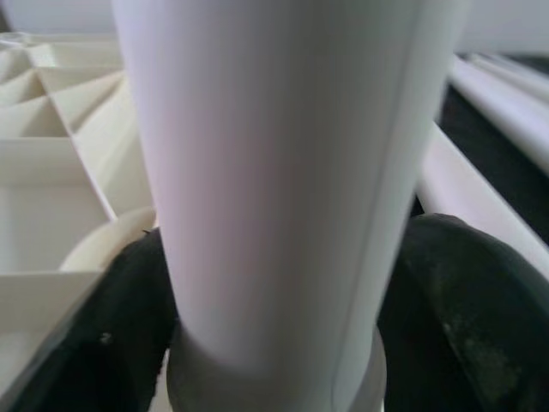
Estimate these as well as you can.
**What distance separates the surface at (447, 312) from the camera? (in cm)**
6.1 cm

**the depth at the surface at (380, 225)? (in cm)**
5.8 cm

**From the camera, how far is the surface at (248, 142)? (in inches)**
1.9 in

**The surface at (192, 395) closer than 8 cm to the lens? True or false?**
True

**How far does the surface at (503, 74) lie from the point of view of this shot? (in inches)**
19.4 in

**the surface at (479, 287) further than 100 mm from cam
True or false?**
False

